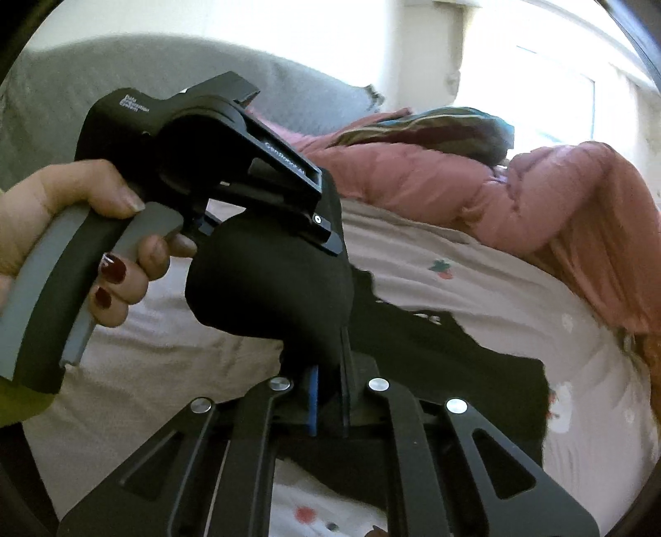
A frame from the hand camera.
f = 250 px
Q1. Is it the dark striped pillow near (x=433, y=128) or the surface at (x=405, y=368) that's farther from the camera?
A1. The dark striped pillow near (x=433, y=128)

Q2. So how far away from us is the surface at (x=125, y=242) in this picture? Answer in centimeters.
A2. Approximately 7.8 cm

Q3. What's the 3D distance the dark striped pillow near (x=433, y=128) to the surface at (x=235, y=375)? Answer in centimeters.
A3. Approximately 65.4 cm

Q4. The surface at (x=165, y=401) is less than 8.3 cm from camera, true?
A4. No

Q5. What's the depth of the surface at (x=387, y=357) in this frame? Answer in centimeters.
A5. Approximately 24.4 cm

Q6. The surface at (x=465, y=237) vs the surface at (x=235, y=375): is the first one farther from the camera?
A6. Yes

